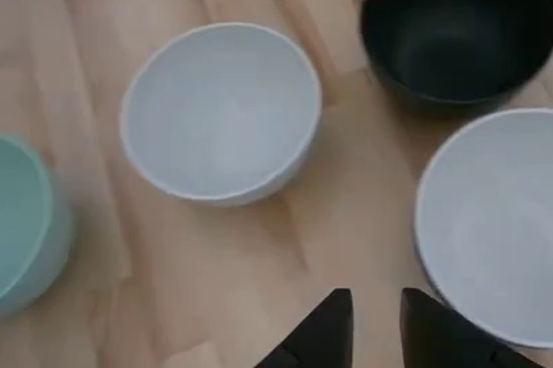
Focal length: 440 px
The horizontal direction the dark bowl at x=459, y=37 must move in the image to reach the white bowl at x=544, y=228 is right.
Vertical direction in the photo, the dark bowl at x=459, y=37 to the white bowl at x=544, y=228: down.
